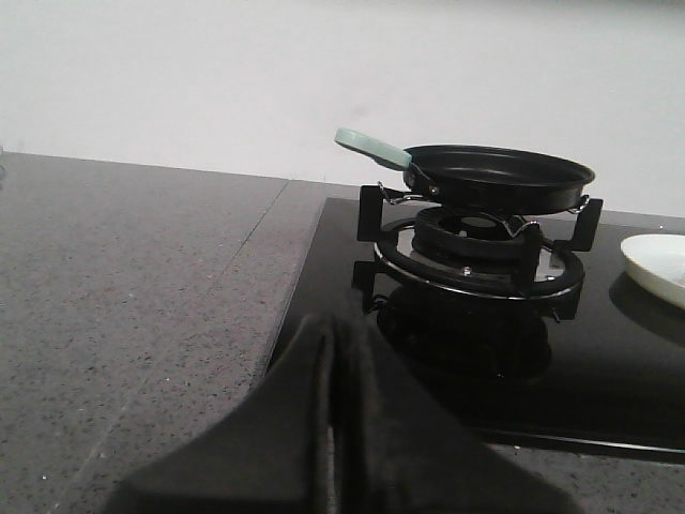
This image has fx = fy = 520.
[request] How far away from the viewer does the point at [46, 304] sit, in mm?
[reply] I'd say 341 mm.
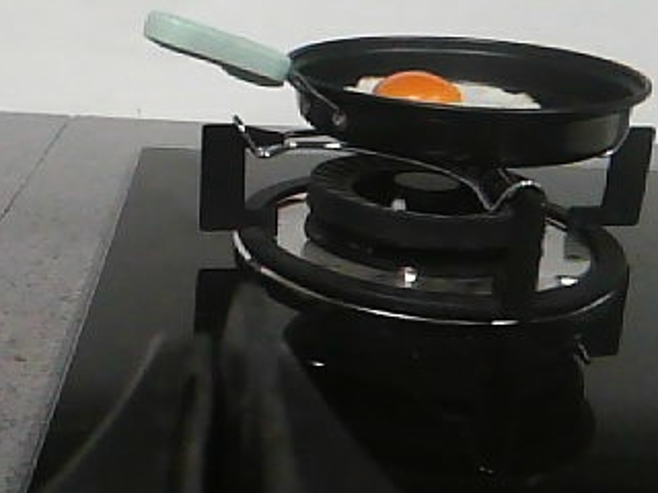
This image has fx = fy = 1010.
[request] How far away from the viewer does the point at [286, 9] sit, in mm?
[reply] I'd say 707 mm.
